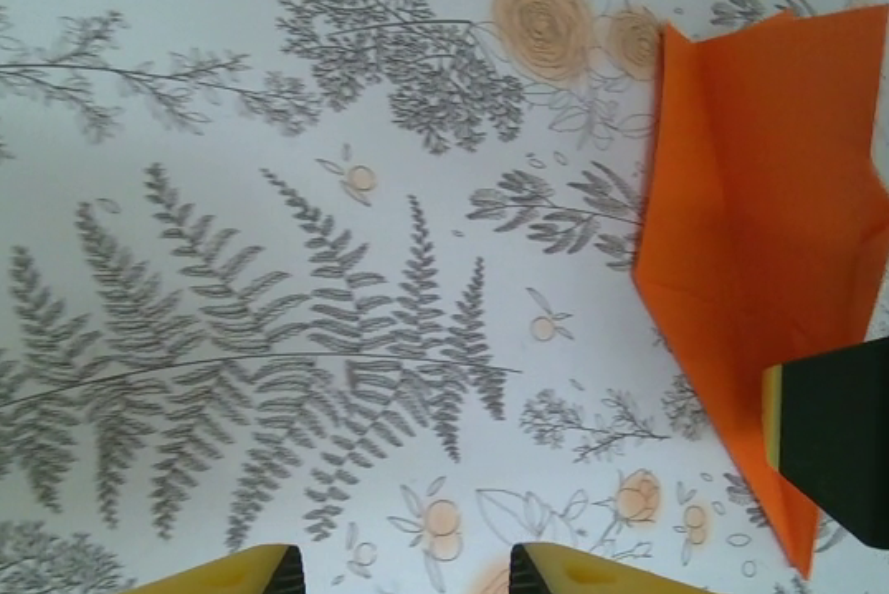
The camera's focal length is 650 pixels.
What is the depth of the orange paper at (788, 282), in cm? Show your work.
Actual size ≈ 7.9 cm
Endpoints: (636, 263), (877, 294)
Size in the image = sqrt((877 - 636)^2 + (294 - 263)^2) = 243 px
Distance from the camera = focal length * actual size / size in the image = 650 * 7.9 / 243 = 21.1 cm
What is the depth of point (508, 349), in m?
0.199
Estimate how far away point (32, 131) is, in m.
0.153
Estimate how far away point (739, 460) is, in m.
0.230
